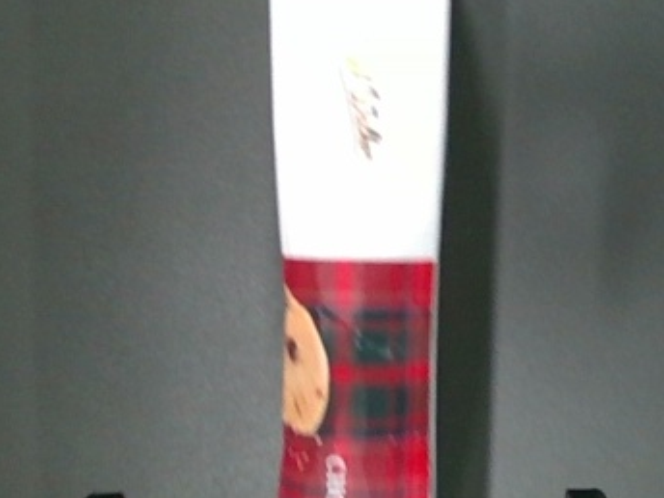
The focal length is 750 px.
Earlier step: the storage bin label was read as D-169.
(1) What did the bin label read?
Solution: The bin label read D-169.
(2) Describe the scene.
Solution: A narrow package lies on a plain dark grey surface. Its upper part is white with a small slanted logo, and its lower part is red and green plaid with a picture of a cookie. Small dark tips show at the bottom edge of the photo.
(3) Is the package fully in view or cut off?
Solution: It is cut off by the top and bottom edges of the photo.
(4) Give the depth of the box at (x=358, y=358) relative to the camera. Answer in millimeters.
Solution: It's roughly 172 mm from the lens.
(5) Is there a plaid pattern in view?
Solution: Yes, there is.
